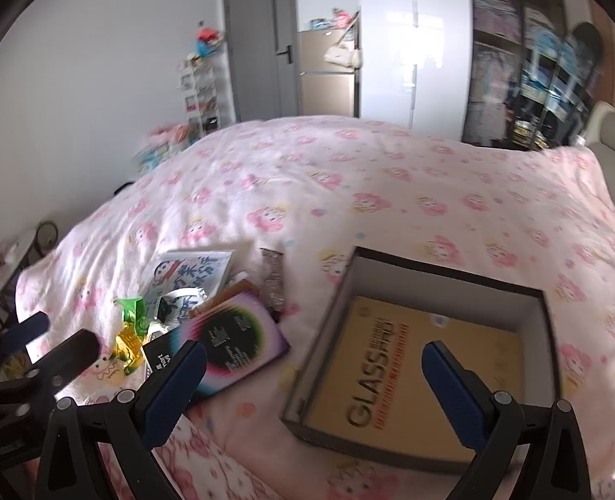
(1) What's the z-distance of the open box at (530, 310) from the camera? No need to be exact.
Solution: around 26cm
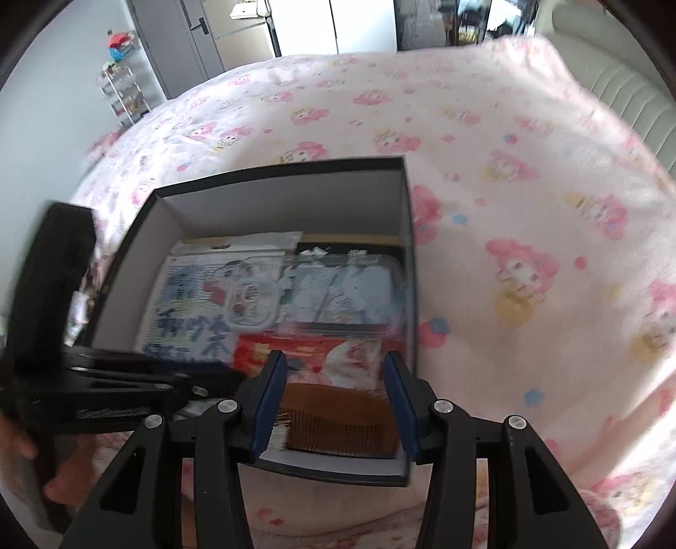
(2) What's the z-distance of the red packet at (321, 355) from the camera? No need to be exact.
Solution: around 19cm
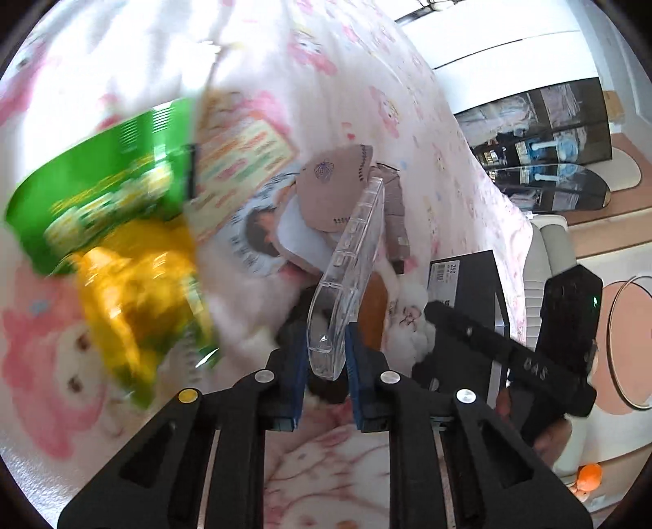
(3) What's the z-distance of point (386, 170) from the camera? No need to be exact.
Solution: around 27cm
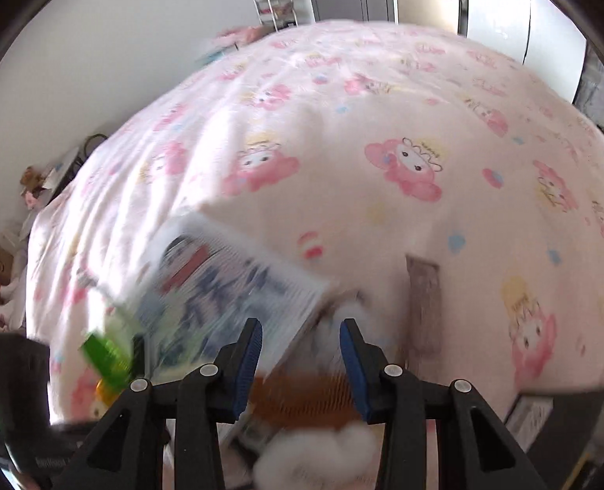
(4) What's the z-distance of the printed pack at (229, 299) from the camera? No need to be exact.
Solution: around 17cm
